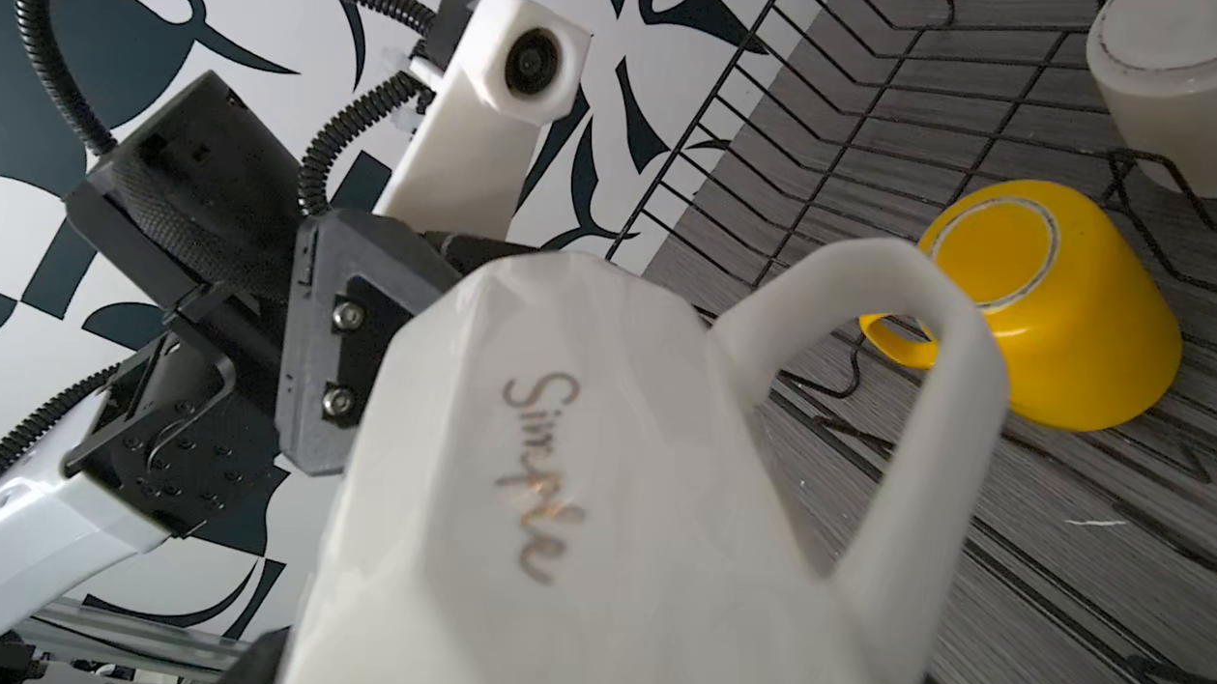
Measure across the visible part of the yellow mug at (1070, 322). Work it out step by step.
Real size ≈ 11.7 cm
Opposite edges: (992, 185), (1126, 420)
Size in pixels = sqrt((1126 - 992)^2 + (420 - 185)^2) = 271 px
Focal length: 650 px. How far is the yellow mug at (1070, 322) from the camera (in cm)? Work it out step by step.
Depth = focal length * real size / size in pixels = 650 * 11.7 / 271 = 28.1 cm
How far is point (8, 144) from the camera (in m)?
0.493
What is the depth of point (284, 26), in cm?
52.9
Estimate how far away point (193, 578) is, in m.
0.684
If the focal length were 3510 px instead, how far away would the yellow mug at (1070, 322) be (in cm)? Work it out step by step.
Depth = focal length * real size / size in pixels = 3510 * 11.7 / 271 = 151.5 cm
